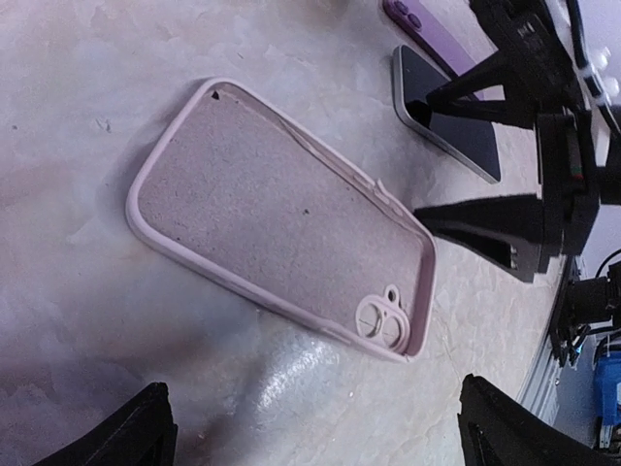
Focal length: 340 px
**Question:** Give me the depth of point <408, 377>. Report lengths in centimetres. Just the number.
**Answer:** 16.9

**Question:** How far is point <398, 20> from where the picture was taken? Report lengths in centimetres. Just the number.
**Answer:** 24.7

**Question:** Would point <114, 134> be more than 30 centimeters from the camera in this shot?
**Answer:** No.

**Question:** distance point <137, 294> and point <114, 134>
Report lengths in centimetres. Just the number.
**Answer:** 5.9

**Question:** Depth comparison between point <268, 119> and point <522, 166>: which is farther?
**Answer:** point <522, 166>

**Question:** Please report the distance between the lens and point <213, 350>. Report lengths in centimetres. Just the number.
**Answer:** 11.5

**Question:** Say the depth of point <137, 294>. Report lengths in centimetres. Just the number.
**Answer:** 10.4

